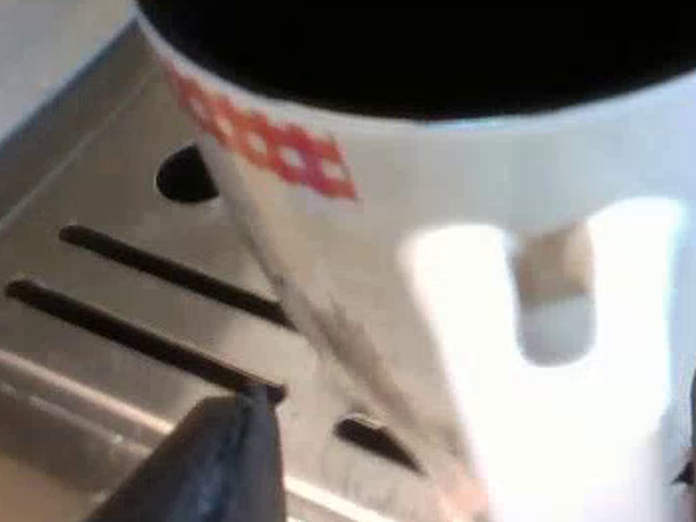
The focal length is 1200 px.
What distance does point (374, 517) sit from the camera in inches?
7.96

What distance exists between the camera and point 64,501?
224mm

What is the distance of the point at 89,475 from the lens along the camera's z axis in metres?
0.220

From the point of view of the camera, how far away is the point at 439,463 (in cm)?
19.9

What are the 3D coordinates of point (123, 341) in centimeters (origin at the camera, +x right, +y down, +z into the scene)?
(-4.3, 1.5, 24.3)

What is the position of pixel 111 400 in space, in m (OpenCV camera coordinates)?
(-0.043, 0.025, 0.228)

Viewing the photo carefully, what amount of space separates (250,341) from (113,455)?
3.2 centimetres

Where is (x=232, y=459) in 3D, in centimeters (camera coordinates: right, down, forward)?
(-1.0, 1.7, 10.4)

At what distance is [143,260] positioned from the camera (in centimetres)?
25.4

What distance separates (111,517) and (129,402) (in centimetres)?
13.2

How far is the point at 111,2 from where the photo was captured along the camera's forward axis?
0.322m

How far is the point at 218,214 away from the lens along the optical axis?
10.12 inches

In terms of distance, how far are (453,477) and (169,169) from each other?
4.25 inches

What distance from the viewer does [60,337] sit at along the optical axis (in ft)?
0.792

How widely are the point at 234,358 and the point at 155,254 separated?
0.035 metres

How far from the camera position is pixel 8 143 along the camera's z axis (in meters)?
0.292
